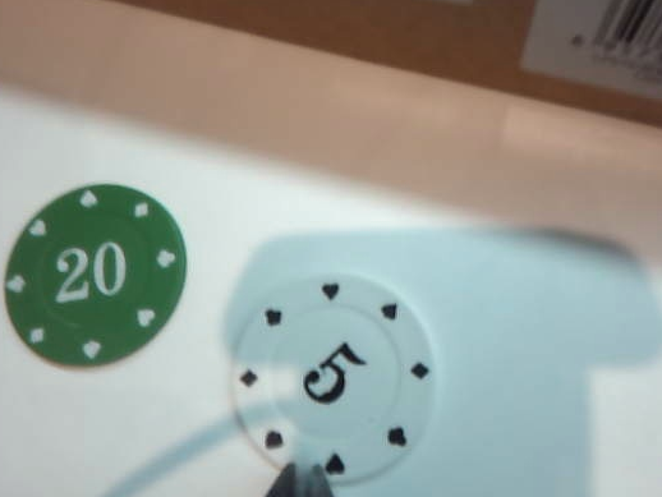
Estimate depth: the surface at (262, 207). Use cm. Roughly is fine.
12

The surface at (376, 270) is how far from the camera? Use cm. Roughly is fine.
12

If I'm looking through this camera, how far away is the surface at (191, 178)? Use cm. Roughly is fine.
13

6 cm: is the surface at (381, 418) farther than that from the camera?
Yes

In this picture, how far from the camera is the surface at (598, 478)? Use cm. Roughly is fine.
10

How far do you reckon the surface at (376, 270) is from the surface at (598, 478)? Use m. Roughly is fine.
0.05

